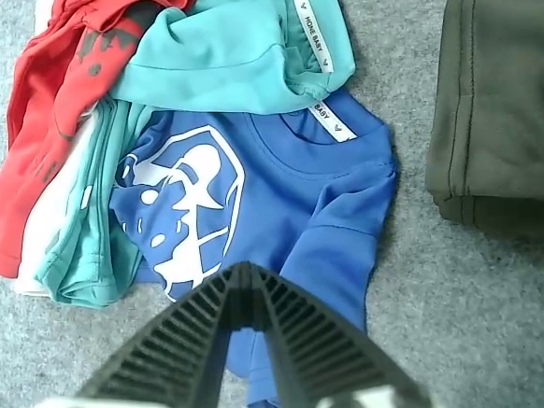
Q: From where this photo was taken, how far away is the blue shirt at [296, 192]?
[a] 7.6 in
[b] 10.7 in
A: b
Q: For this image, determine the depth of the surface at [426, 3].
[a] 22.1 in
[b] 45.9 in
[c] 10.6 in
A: c
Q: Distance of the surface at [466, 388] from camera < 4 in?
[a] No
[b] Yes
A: a
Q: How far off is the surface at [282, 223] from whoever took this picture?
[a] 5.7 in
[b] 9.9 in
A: b
